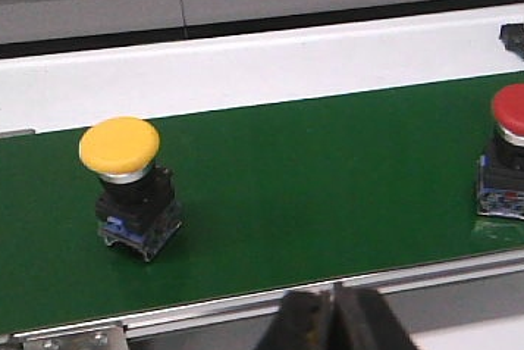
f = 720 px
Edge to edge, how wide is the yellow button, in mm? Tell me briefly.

roughly 37 millimeters

